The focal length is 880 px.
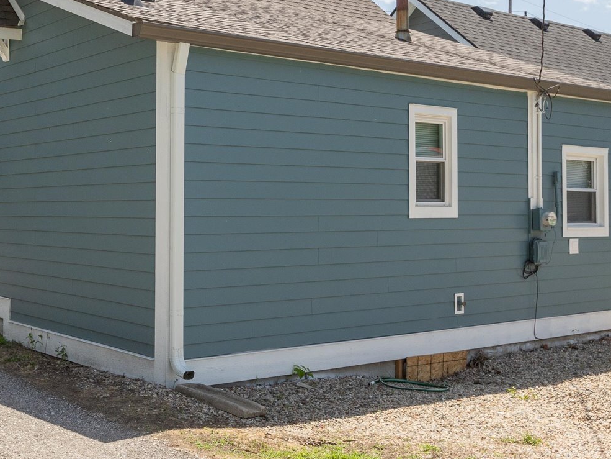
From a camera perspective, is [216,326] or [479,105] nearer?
[216,326]

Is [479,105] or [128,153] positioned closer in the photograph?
[128,153]

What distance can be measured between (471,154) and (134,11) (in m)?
4.61

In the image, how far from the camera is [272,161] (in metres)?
8.40

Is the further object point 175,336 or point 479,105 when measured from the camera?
point 479,105

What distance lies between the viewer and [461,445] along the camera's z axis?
7.01m

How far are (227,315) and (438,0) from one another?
14573 millimetres

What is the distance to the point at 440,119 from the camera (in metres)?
10.2

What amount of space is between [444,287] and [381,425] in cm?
300

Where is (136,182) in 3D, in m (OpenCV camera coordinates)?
(-1.55, -0.42, 7.99)

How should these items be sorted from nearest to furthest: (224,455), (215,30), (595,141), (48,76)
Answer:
(224,455), (215,30), (48,76), (595,141)

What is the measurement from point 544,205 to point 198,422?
621 centimetres

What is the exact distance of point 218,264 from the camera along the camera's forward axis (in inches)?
315

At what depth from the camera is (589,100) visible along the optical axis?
12198mm

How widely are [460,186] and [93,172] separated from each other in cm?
424

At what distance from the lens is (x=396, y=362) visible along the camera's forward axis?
9.76 m

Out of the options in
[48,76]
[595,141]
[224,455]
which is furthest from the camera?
[595,141]

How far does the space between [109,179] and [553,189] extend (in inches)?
236

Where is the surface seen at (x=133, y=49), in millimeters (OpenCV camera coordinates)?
(-1569, -1645, 7872)

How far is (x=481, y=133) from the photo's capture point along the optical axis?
34.9 feet

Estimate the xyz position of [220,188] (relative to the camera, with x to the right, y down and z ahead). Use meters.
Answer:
(-0.77, -0.37, 7.99)

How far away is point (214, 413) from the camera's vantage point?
288 inches

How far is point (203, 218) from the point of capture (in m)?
7.86
